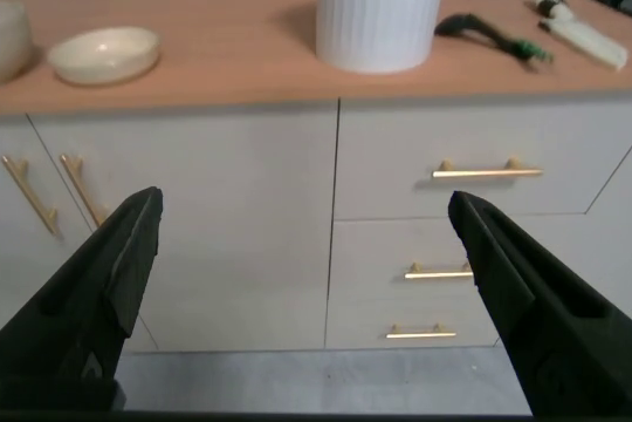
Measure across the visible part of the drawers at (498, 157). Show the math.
Actual span ≈ 36.6 cm
Edges: (337, 161), (626, 154)
Apparent span = √((626 − 337)² + (161 − 154)²) = 289 px
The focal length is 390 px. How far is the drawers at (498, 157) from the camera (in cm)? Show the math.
Depth = focal length × actual span / apparent span = 390 × 36.6 / 289 = 49.4 cm
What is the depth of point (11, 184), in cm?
52.0
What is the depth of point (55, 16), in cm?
63.7
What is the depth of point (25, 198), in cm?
54.0
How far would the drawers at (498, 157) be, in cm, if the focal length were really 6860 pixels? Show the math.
Depth = focal length × actual span / apparent span = 6860 × 36.6 / 289 = 868.8 cm
